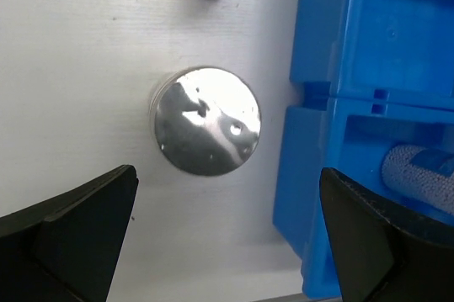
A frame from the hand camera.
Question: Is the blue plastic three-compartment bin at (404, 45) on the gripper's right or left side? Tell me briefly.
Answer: Right!

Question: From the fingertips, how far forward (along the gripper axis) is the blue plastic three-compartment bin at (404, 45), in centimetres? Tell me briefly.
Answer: Looks like 22.5 cm.

